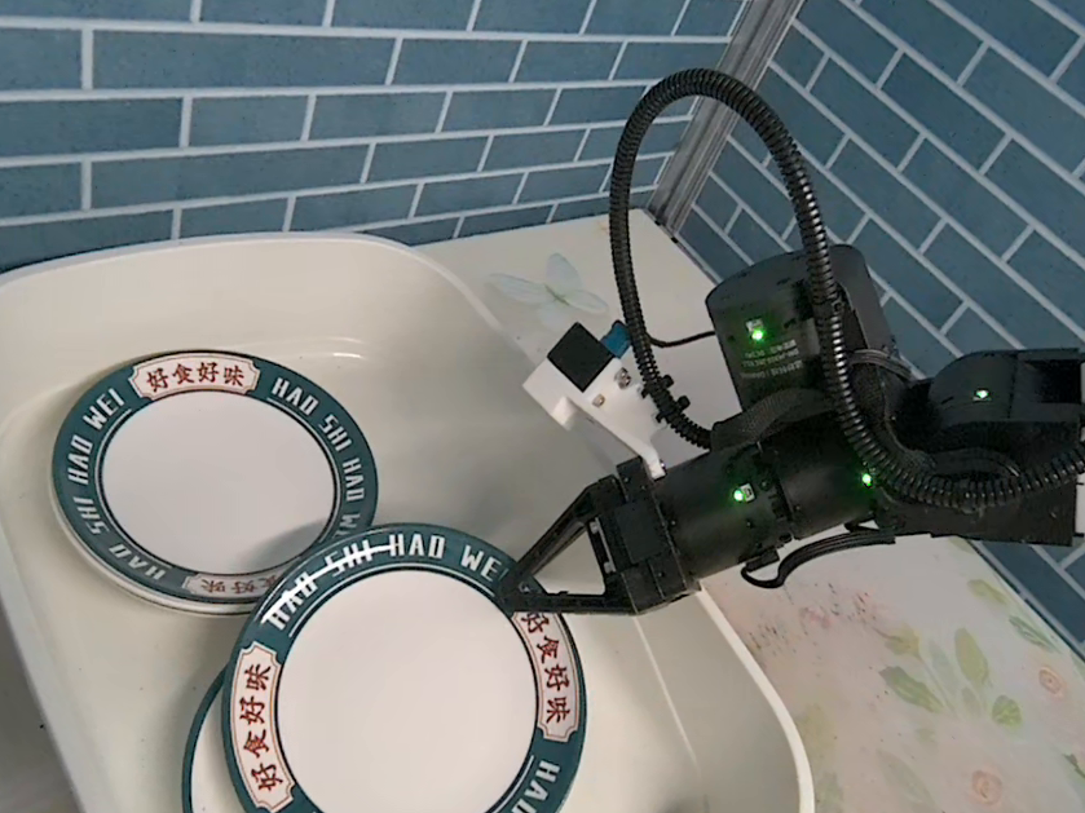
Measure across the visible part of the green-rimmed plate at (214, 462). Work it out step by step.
True size: about 17.2 cm
Opposite edges: (90, 552), (323, 389)
Size in pixels = sqrt((323 - 90)^2 + (552 - 389)^2) = 284 px
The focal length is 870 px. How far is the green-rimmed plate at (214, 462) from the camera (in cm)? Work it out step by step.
Distance from the camera = focal length * true size / size in pixels = 870 * 17.2 / 284 = 52.7 cm
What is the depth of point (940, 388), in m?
0.38
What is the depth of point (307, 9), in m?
0.57
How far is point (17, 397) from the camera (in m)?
0.49
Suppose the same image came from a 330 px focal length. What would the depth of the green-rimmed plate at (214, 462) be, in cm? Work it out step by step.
Distance from the camera = focal length * true size / size in pixels = 330 * 17.2 / 284 = 20.0 cm
